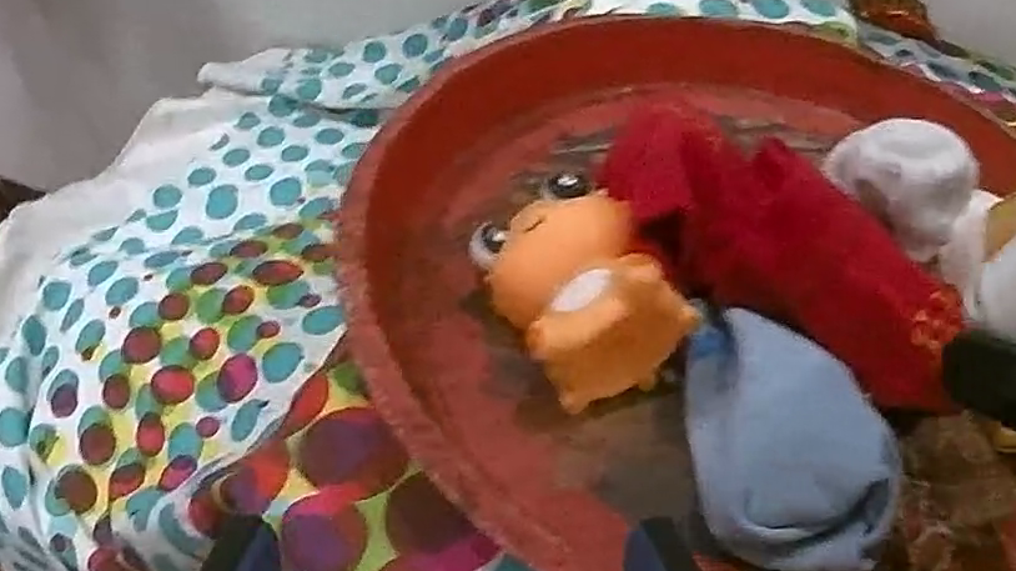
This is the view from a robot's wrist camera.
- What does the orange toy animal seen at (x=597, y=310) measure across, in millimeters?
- 41 mm.
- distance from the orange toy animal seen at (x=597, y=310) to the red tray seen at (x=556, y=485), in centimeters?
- 5.3 cm.
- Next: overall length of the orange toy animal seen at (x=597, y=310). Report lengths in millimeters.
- 68 mm.
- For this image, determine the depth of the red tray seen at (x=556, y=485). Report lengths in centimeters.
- 22.1 cm.
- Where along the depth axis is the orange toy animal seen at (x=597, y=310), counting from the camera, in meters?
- 0.209 m.
